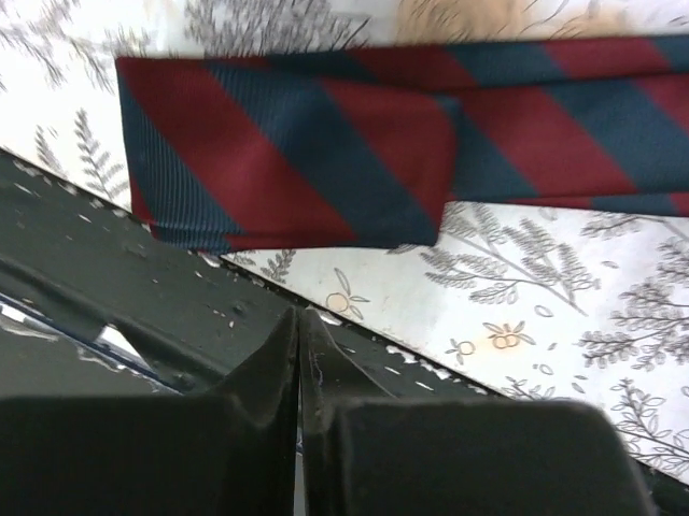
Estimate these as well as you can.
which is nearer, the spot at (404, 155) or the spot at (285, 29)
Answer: The spot at (404, 155) is nearer.
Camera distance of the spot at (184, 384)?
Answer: Its depth is about 7.6 inches.
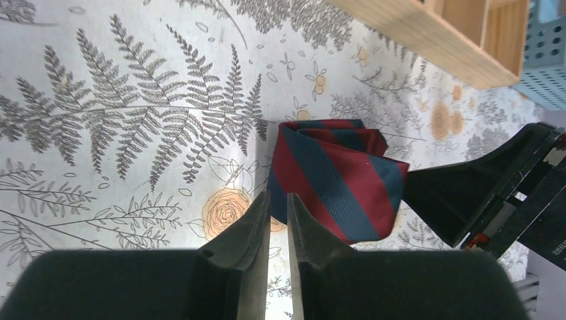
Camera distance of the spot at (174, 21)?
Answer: Its depth is about 7.0 inches.
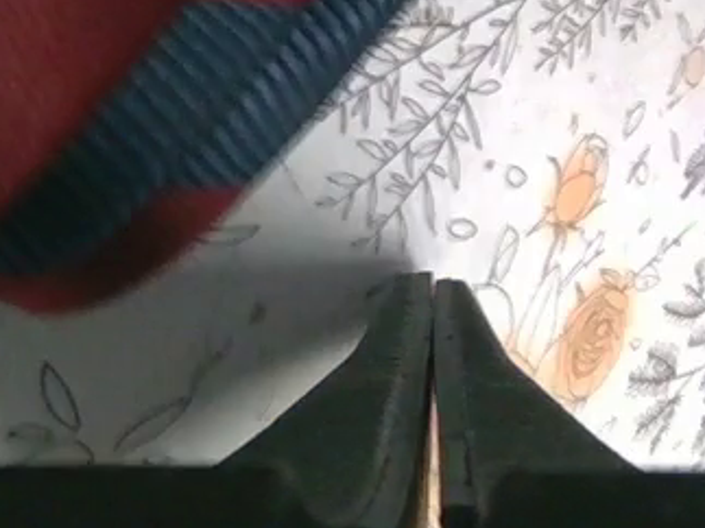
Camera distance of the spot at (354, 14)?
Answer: Its depth is about 4.8 inches.
